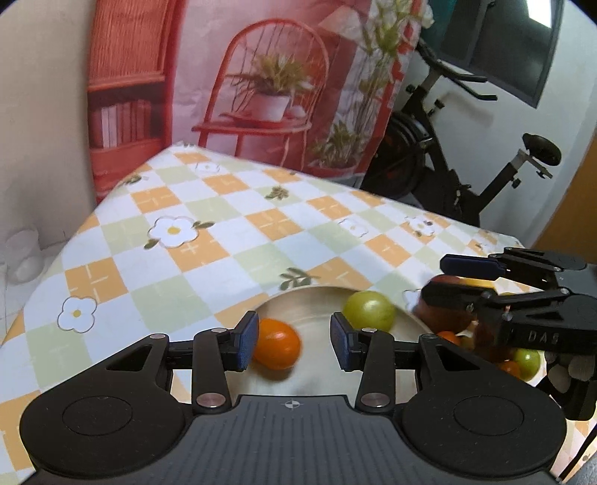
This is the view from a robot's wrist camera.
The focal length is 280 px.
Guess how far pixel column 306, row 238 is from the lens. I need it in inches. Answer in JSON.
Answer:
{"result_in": 13}
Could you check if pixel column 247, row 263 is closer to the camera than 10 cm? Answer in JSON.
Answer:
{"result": false}
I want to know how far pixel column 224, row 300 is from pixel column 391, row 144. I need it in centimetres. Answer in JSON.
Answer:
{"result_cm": 135}
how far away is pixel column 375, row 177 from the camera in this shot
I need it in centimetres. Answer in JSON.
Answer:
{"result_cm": 145}
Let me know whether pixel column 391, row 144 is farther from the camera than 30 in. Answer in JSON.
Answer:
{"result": true}
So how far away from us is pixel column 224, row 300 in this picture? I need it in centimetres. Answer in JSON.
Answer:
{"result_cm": 24}
